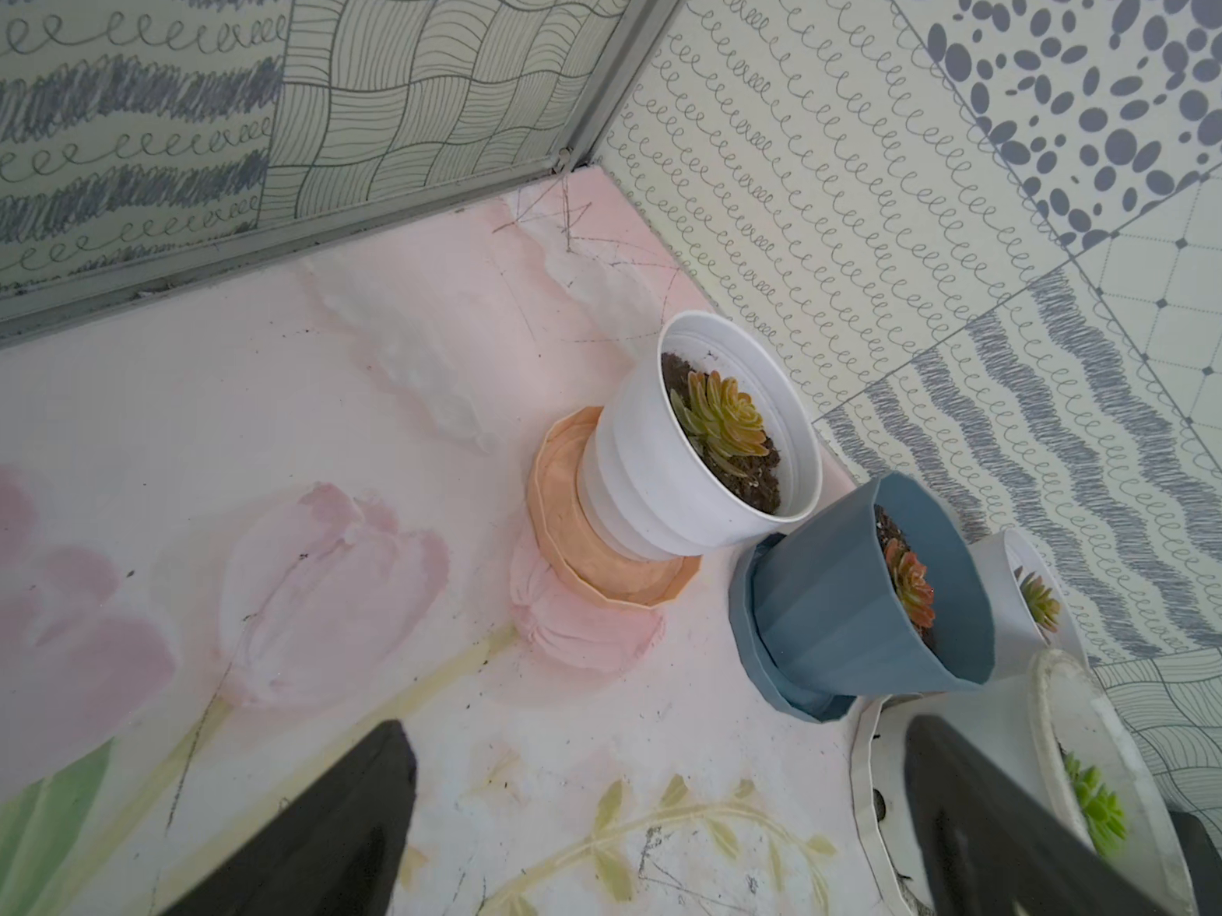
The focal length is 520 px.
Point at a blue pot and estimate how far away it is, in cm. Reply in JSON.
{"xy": [837, 633], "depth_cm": 33.0}
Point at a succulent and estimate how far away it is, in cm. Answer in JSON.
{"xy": [718, 415], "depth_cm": 30.1}
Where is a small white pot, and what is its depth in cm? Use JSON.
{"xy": [661, 510], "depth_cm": 28.0}
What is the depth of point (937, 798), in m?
0.09
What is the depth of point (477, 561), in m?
0.29
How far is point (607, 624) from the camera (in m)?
0.33
